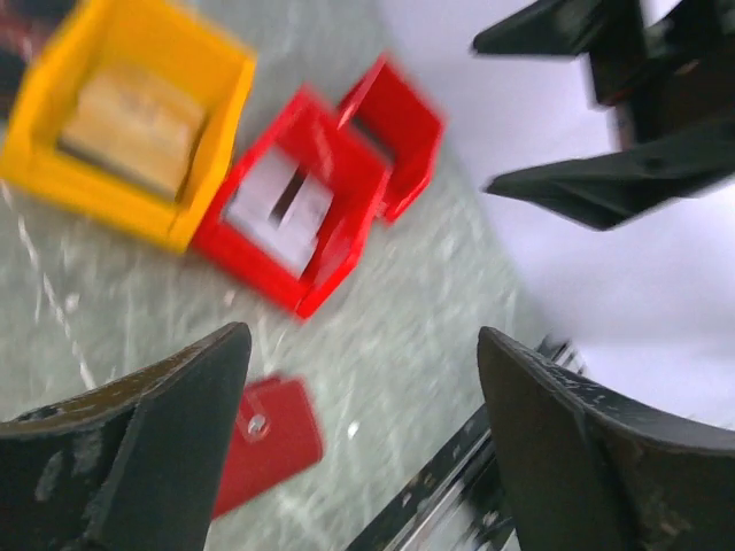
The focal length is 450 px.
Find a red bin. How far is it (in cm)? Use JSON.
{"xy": [330, 152], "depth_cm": 45.4}
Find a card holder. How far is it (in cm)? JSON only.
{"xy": [277, 436], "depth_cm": 32.8}
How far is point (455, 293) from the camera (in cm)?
58.7
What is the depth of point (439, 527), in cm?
42.6
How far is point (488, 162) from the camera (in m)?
0.743
